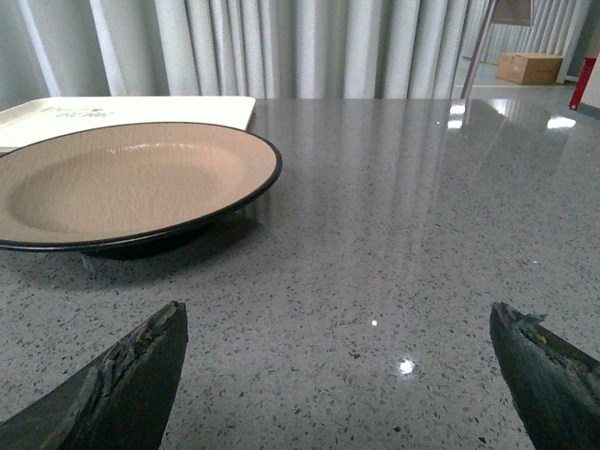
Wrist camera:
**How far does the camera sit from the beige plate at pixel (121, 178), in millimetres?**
328 millimetres

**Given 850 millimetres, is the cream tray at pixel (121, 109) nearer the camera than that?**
Yes

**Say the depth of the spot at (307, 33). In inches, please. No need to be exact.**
26 inches

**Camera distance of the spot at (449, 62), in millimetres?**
680 millimetres

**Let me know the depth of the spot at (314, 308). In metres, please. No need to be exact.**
0.21 metres

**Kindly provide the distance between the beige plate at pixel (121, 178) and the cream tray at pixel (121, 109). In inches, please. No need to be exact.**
14 inches

